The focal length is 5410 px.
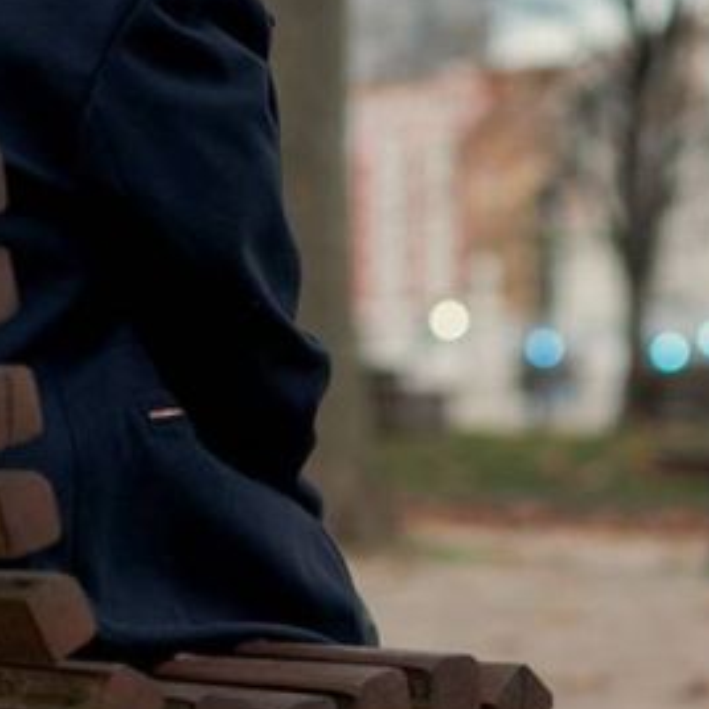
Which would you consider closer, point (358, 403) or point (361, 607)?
point (361, 607)

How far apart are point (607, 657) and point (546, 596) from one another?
4.57m

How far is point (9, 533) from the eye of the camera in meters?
4.86

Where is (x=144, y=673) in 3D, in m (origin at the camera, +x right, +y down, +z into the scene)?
(-0.20, 0.30, 5.15)

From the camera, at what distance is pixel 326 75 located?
2294 cm

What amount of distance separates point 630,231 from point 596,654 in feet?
166

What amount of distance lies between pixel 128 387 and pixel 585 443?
1602 inches

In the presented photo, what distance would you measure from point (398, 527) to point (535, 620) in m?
4.36

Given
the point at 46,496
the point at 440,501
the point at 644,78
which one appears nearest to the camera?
the point at 46,496

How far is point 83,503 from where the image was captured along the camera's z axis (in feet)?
17.3

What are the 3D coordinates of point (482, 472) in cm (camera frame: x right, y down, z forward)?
(99, 91, 4201)

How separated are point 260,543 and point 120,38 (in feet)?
1.73

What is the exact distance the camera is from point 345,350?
23.4 metres

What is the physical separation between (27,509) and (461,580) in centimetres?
1837

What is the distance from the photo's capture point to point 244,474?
18.4ft

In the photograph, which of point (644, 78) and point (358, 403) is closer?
point (358, 403)

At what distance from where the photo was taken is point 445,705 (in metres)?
5.24

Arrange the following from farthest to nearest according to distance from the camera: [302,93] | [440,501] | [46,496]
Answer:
[440,501], [302,93], [46,496]

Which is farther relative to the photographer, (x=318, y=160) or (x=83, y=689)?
(x=318, y=160)

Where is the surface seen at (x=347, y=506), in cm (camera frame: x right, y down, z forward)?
(-3, 68, 2404)

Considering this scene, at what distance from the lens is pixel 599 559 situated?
28.0 metres

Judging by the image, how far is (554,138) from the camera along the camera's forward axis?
79635 millimetres

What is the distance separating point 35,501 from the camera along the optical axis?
16.0ft
